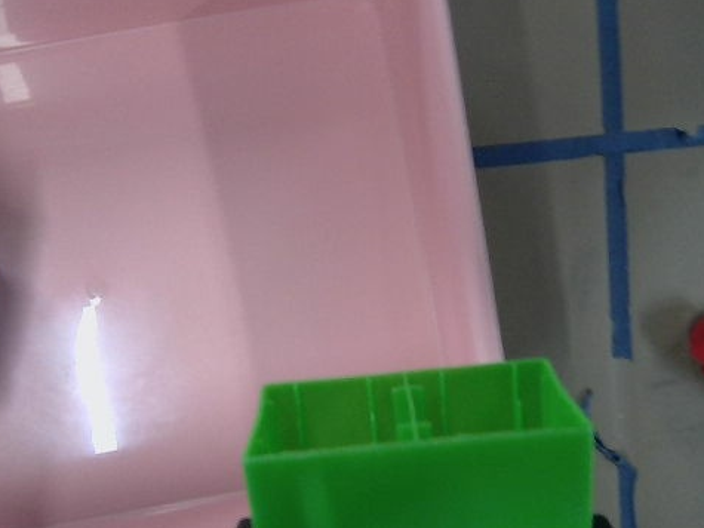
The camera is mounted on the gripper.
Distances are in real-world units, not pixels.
Length of the straight line joining the point at (200, 430) and the point at (209, 254)? Reply in plain English.
=> Estimated: 0.085m.
How far is the point at (280, 295) to the point at (437, 285)? Reply in plain English.
=> Just about 0.074m.
Camera distance of the point at (643, 426)? Reply in plain English.
=> The depth is 0.340m.
How much distance separates the camera from the point at (107, 500)? Reply in plain English.
=> 0.333m or so.
Are the camera and the point at (437, 285) less than 0.1m apart?
=> no
If you stretched a string from the point at (643, 426) straight to the point at (107, 500), how long would it be? Reply in plain English.
=> ~0.268m
